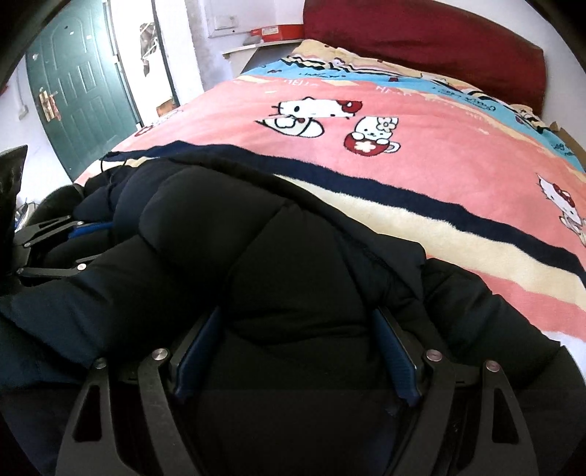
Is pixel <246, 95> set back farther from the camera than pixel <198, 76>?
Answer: No.
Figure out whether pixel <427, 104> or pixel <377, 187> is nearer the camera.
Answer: pixel <377, 187>
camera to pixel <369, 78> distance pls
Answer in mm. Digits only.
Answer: 579
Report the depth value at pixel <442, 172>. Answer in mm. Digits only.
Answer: 242
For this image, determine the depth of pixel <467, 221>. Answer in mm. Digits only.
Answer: 186
